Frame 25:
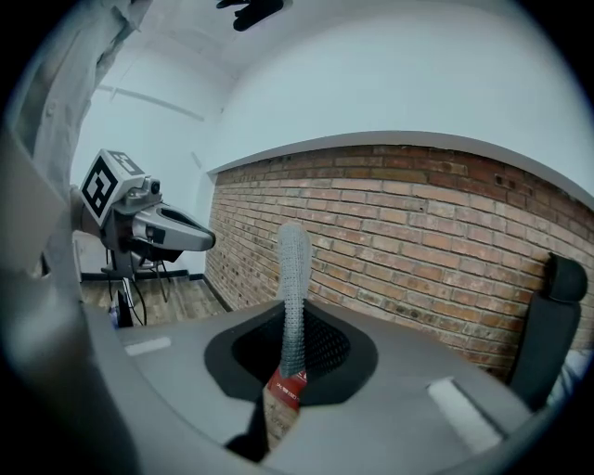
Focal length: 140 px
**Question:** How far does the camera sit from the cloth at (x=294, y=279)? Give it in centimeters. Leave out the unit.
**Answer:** 9.8

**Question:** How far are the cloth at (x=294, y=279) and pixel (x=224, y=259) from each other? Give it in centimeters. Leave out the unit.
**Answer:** 143.1

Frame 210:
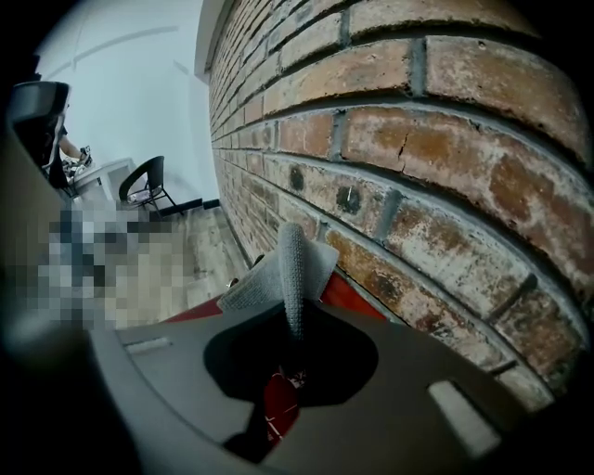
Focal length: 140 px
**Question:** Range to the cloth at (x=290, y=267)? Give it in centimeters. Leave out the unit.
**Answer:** 9.9

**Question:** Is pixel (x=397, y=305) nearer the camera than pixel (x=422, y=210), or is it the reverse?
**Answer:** pixel (x=422, y=210)

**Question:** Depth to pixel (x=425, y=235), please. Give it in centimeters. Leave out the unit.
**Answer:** 7.8

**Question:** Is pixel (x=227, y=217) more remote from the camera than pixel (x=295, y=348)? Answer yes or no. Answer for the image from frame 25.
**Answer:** yes

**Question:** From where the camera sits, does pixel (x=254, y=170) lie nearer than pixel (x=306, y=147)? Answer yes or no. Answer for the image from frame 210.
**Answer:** no

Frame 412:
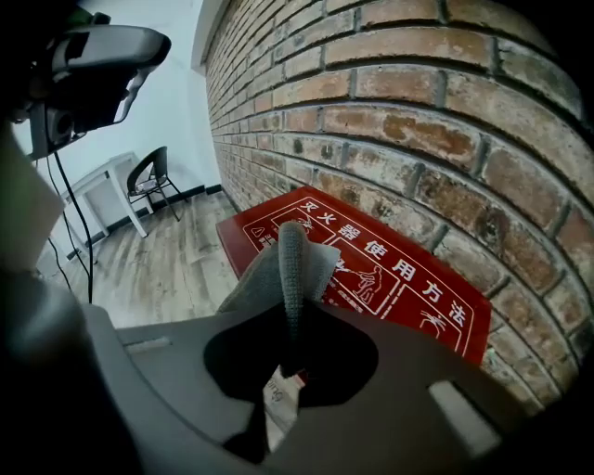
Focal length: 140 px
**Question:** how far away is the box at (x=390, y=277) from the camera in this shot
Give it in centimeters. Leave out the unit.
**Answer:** 12.0

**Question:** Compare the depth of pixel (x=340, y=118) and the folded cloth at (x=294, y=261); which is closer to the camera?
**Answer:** folded cloth at (x=294, y=261)

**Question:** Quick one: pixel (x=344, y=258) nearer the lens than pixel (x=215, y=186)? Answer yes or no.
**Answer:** yes

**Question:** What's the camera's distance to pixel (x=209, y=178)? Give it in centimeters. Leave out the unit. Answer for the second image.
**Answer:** 131.5

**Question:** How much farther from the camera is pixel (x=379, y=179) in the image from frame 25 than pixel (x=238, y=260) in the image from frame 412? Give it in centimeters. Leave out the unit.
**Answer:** 38.2

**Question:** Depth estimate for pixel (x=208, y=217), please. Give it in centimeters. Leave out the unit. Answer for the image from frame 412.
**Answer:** 113.7

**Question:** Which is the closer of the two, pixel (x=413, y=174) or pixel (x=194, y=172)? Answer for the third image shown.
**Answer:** pixel (x=413, y=174)

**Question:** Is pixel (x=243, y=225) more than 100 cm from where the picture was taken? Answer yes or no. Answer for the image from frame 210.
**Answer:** no

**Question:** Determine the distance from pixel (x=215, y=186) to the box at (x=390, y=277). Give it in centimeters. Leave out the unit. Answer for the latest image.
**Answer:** 186.4

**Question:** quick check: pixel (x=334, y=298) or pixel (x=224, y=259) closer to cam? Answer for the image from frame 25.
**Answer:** pixel (x=334, y=298)

